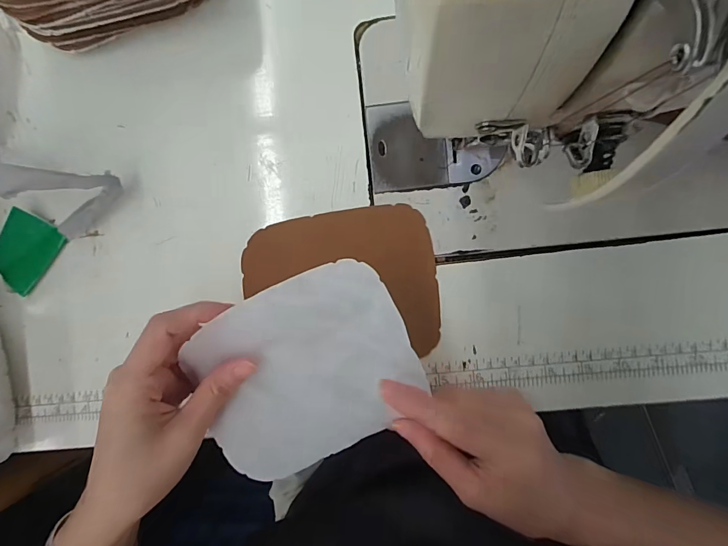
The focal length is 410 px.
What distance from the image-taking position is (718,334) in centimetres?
28.5

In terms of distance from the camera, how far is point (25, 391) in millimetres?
328

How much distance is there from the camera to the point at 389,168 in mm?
299

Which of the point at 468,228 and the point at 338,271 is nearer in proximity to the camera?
the point at 338,271

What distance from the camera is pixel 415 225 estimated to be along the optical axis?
0.298 meters

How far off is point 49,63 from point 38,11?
0.052 meters

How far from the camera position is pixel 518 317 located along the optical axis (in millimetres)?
295

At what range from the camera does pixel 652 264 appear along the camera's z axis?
11.25 inches

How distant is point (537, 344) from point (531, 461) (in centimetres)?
10.3

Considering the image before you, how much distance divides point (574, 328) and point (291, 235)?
0.697 feet

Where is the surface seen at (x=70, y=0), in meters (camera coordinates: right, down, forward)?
(-0.196, -0.183, 0.271)

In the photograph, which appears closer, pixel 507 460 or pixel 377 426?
pixel 507 460

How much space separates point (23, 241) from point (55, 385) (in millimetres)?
117

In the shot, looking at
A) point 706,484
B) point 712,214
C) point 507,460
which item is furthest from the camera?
point 706,484

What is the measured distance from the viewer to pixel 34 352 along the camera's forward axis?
33.0 centimetres

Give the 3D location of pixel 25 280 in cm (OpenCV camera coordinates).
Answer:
(-27.0, 0.6, 32.5)

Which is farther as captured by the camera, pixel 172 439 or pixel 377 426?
pixel 377 426

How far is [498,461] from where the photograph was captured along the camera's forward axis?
0.213 m

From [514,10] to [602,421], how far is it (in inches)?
44.07

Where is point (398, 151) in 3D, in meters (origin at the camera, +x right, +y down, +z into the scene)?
(0.025, -0.088, 0.297)

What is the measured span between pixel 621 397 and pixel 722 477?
1158 millimetres

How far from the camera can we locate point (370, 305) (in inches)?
8.96

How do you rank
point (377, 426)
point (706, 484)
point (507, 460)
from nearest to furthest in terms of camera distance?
1. point (507, 460)
2. point (377, 426)
3. point (706, 484)
